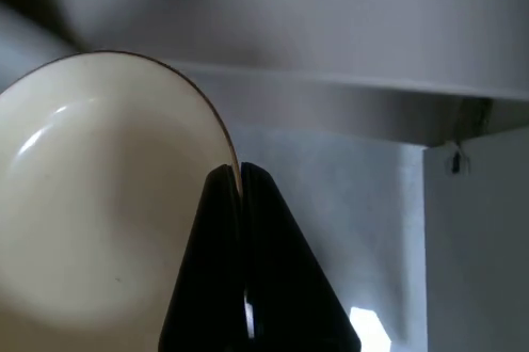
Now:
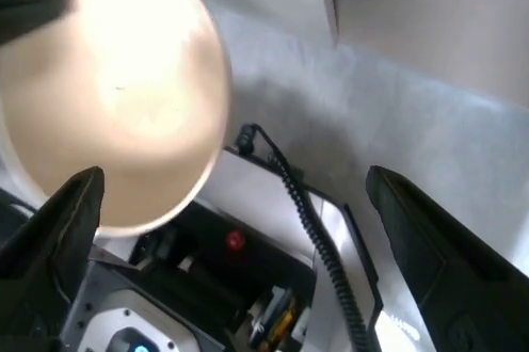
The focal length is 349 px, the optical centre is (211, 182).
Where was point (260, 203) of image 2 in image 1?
hidden
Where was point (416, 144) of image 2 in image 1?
[297, 186]
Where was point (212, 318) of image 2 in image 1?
out of view
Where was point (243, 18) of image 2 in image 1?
hidden
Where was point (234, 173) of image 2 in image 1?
hidden
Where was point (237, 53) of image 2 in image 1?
hidden
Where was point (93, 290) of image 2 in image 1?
out of view
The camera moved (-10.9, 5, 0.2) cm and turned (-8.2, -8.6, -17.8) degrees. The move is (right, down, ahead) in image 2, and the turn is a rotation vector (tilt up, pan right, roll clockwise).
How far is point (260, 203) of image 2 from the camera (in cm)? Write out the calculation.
Match in image 1: hidden, so can't triangulate
Estimated depth ≈ 52.1 cm
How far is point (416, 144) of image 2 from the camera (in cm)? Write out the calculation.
Match in image 1: (297, 186)
Lens distortion: small
Corrected for the turn = (297, 186) rotated by (8.2, 8.6, 17.8) degrees = (357, 172)
Shift in x = 357 − 416 = -59 px
Pixels from centre = 357 − 211 = 146 px
Depth = (focal length × move right − pixels from centre × move ahead) ÷ shift = (349 × (-10.9) − 146 × 0.2) ÷ (-59) = (-3804.1 − 29.2) ÷ (-59) = -3833.3 ÷ (-59) = 65.0 cm
